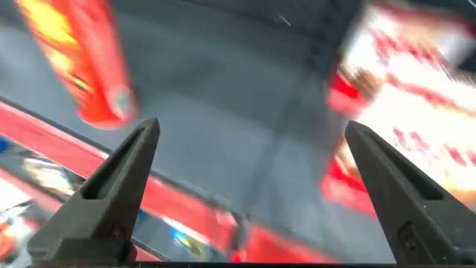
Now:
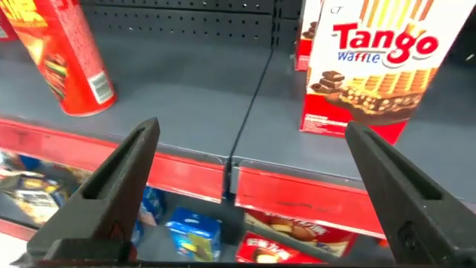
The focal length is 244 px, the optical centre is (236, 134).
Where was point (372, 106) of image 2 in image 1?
hidden
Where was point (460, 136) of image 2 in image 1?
out of view
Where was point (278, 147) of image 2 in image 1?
[295, 210]
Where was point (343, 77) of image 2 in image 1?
hidden
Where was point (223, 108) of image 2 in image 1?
[244, 144]
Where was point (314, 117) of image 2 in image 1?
[342, 184]
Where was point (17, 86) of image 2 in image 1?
[37, 74]
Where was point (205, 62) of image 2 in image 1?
[233, 77]
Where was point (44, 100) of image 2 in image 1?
[63, 97]
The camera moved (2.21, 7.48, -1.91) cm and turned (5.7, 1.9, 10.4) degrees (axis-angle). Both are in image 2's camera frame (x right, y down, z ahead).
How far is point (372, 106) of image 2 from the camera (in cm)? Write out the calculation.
Match in image 1: hidden, so can't triangulate
Estimated depth ≈ 23.3 cm
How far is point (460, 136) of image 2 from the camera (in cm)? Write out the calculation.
Match in image 1: out of view, so can't triangulate
Estimated depth ≈ 26.3 cm
